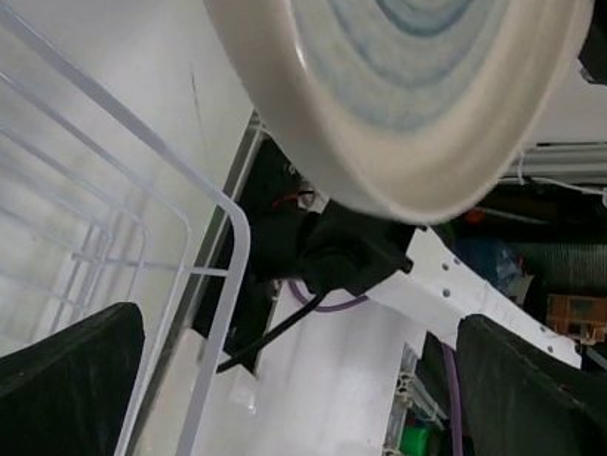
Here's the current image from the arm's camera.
With pixel x increasing to the right, is the plate near column 400, row 30's x-coordinate minus the image centre's x positive or negative?
a: positive b: negative
a

Relative to the rack near column 15, row 203, is the camera's pointing error a leftward one?
a: no b: yes
a

If a spotlight crossed the photo starting at the left edge, would it light the plate near column 400, row 30 after or before lighting the centre?
a: after b: before
a

